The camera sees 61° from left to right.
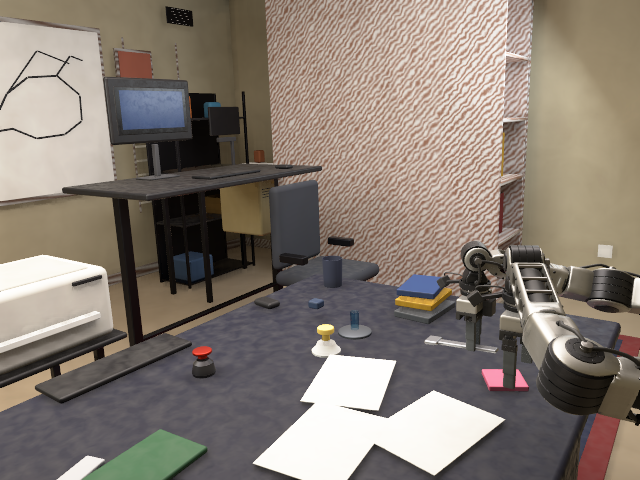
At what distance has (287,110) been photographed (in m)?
4.73

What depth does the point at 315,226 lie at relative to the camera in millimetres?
3622

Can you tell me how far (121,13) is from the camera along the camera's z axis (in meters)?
4.81

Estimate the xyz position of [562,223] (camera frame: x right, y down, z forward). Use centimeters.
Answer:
(195.0, -13.3, 437.7)

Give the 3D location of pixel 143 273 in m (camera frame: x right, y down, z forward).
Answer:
(-1.706, 0.324, 5.260)

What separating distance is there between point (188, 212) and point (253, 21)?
7.121 ft

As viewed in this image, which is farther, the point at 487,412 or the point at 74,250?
the point at 74,250

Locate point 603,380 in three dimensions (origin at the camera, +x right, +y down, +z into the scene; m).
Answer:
(0.356, 0.177, 0.684)

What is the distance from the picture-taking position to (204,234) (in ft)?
14.04

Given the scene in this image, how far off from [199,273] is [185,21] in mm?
2462

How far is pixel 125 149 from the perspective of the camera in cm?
498.3

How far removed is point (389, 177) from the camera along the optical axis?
14.097 ft

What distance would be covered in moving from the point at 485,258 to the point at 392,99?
10.404 feet

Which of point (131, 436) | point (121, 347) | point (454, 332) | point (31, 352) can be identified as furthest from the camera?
point (121, 347)

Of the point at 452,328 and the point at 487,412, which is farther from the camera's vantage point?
the point at 452,328

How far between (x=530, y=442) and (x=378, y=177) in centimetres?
330.7

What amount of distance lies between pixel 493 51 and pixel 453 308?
2.35 metres

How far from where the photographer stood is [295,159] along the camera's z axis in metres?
4.79

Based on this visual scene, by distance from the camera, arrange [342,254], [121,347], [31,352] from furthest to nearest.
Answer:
[342,254] → [121,347] → [31,352]

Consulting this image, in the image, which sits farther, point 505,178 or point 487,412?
point 505,178

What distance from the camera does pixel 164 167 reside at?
16.124 ft

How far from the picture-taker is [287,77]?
15.286 feet

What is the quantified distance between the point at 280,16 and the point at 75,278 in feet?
10.86
